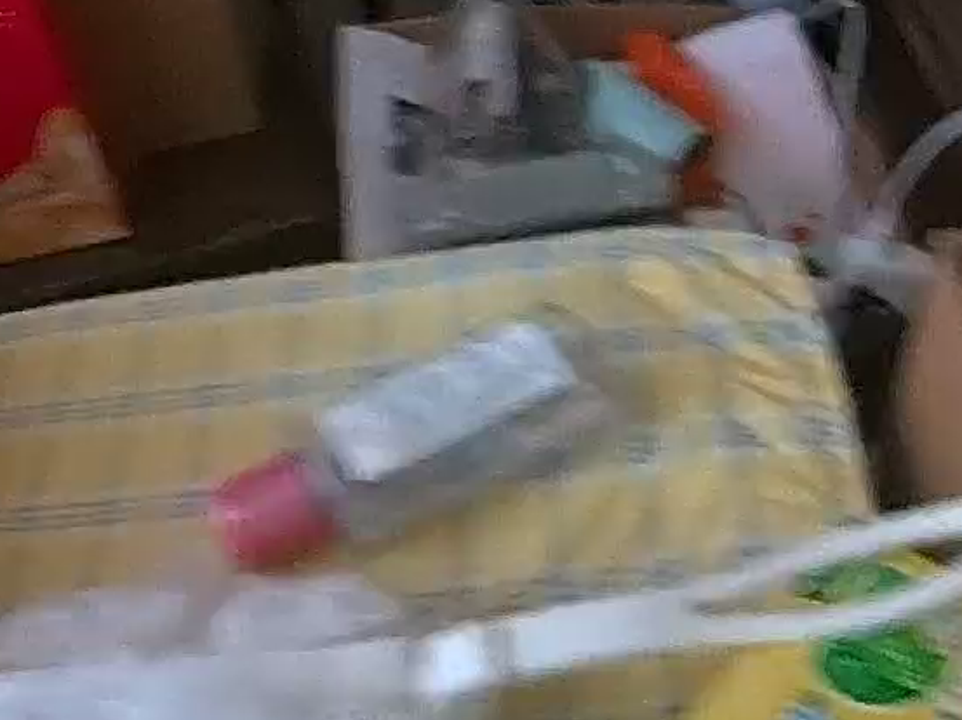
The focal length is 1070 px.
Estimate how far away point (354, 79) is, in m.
0.709
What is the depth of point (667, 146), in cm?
65.0
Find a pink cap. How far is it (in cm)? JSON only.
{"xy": [267, 512], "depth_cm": 30.7}
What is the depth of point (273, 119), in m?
0.810
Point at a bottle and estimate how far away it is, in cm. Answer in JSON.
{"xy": [498, 409], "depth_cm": 30.8}
